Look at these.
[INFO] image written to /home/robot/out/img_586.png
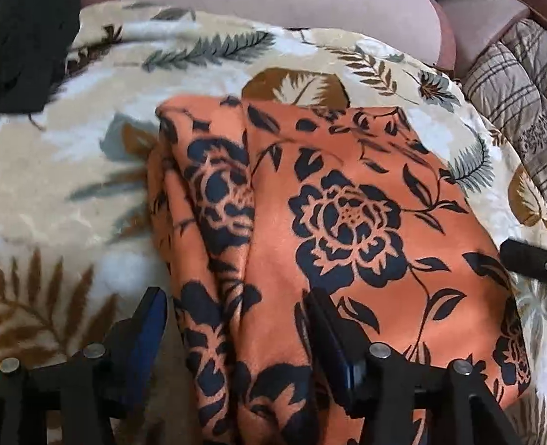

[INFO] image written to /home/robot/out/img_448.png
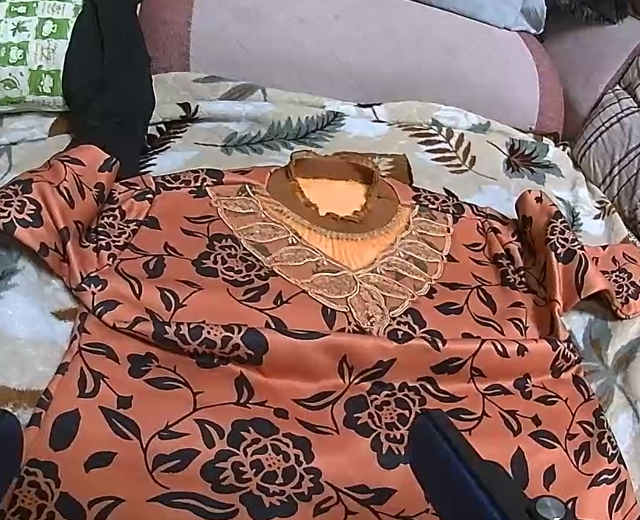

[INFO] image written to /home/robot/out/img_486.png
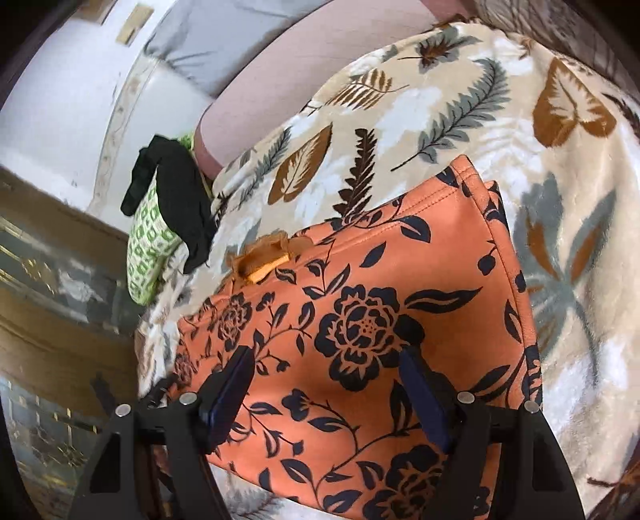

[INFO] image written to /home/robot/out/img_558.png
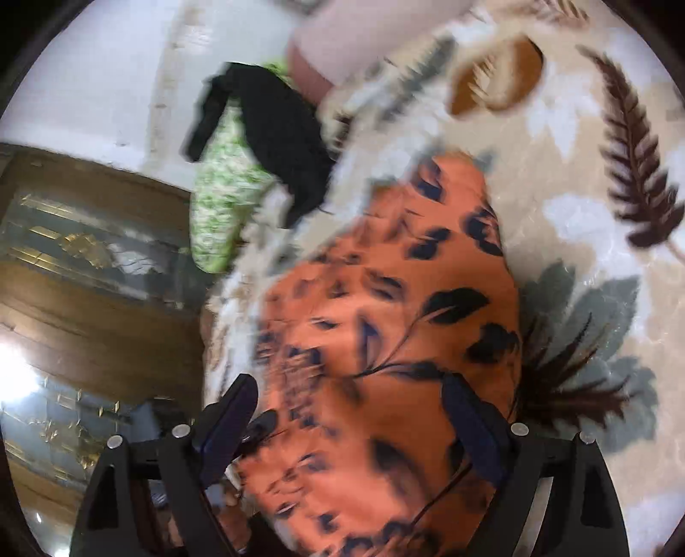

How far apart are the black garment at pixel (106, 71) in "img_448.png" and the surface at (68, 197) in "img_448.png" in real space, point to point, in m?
About 0.252 metres.

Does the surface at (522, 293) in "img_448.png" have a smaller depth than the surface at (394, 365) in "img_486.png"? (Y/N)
N.

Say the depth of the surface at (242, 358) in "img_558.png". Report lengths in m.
About 0.442 metres.

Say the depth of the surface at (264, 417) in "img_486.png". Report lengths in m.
About 0.180 metres.

